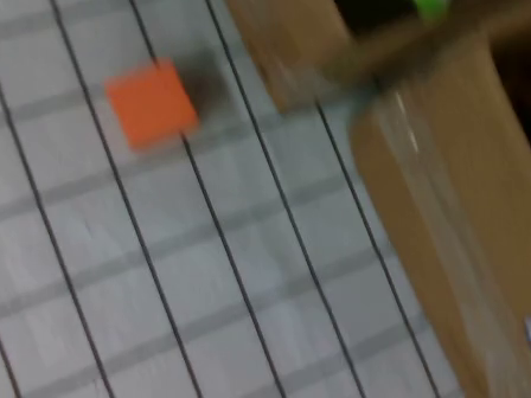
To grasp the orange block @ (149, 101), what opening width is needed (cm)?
3.5 cm
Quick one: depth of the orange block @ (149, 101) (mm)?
366 mm
